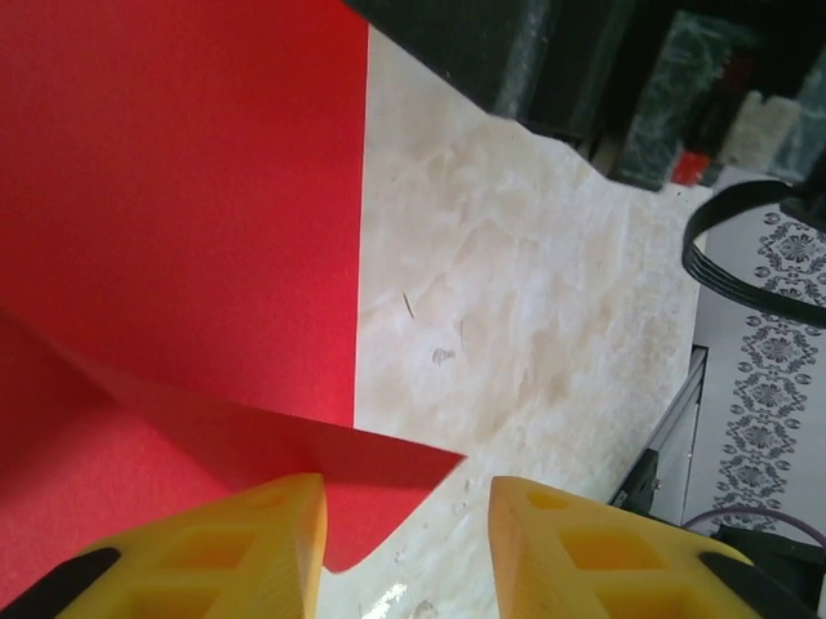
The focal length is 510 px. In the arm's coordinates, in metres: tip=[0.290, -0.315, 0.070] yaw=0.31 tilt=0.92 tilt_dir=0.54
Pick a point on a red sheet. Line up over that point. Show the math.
Red sheet: pixel (182, 138)
Spot straight below the gripper: (237, 413)
Gap right in the image ≈ -0.007 m
Gap up in the image ≈ 0.064 m
Image right, in the arm's axes = (cos(yaw), sin(yaw)) = (cos(0.31), sin(0.31)) = (0.952, 0.305)
Image up, in the arm's axes = (-sin(yaw), cos(yaw)) = (-0.305, 0.952)
Move = gap right · image right + gap up · image up = -0.007 · (0.952, 0.305) + 0.064 · (-0.305, 0.952) = (-0.026, 0.059) m
New position = tip + move = (0.290, -0.315) + (-0.026, 0.059) = (0.264, -0.256) m
Length of the move = √((-0.026)² + 0.059²) = 0.064 m
Already lined up (within 0.02 m)? 0.064 ≥ 0.02, so no
